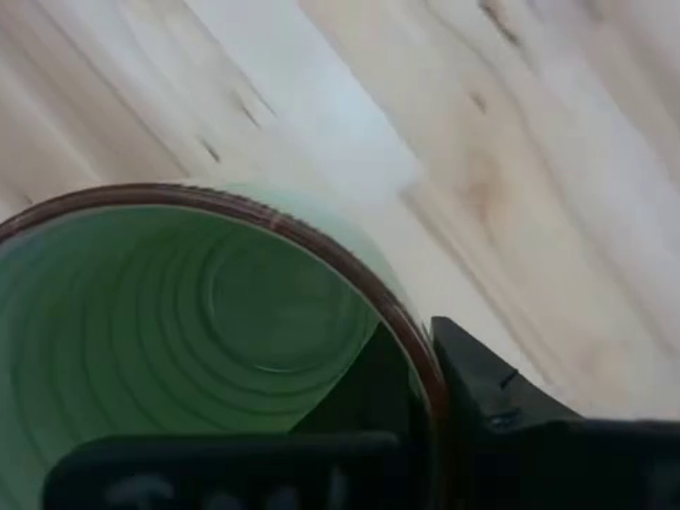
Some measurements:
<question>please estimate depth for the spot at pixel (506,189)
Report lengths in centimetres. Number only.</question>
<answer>25</answer>
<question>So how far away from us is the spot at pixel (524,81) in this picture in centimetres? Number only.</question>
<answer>24</answer>
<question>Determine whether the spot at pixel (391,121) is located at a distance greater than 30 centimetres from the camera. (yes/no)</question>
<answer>no</answer>
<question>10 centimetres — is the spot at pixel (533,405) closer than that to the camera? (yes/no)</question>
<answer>yes</answer>
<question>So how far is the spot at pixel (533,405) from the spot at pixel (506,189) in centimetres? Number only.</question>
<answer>20</answer>
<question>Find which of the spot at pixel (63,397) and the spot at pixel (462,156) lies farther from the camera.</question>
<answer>spot at pixel (462,156)</answer>
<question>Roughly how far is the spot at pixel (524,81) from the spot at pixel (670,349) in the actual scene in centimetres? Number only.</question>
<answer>18</answer>
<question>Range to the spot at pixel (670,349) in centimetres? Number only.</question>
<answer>26</answer>
